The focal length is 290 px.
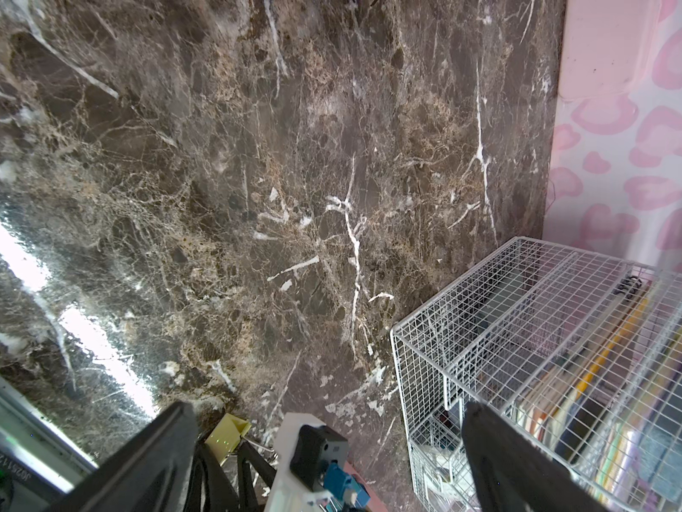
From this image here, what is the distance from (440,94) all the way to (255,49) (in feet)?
0.683

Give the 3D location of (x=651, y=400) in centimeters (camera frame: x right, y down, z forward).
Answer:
(27.0, 11.8, 26.2)

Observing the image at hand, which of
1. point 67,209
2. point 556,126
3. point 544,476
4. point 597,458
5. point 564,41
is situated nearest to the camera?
point 544,476

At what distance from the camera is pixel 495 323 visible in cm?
35.3

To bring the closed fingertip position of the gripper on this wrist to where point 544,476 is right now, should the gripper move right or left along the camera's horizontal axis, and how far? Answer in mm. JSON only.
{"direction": "right", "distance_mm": 52}

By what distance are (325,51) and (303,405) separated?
33.4 cm

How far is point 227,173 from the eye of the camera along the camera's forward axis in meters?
0.217

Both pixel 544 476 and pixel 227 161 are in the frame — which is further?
pixel 227 161

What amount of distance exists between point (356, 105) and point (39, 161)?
0.757ft

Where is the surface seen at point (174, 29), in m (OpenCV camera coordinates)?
(-0.106, -0.134, 0.176)

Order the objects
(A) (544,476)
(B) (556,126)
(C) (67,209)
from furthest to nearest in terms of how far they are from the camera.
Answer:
(B) (556,126)
(C) (67,209)
(A) (544,476)

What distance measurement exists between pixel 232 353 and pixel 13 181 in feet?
0.605

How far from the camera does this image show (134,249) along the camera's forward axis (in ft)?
0.642

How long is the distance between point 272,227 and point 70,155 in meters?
0.137

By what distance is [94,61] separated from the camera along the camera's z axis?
0.160 metres

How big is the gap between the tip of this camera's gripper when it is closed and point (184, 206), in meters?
0.178

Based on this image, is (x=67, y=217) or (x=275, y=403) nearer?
(x=67, y=217)

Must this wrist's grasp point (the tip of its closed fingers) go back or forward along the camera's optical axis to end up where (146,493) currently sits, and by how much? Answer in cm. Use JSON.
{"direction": "back", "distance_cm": 2.6}

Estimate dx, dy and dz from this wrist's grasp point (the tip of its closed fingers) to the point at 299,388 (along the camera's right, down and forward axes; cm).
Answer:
(-4.3, 8.9, 22.4)

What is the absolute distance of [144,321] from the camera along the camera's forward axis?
21.1 centimetres

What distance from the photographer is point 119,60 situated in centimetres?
16.6

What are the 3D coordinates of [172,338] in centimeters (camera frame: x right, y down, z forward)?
(-13.7, 6.3, 22.7)

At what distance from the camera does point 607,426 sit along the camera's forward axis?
248mm

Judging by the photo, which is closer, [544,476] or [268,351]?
[544,476]

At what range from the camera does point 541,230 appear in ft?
1.852

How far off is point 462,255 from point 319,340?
25.0cm

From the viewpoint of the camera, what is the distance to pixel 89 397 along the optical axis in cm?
20.4
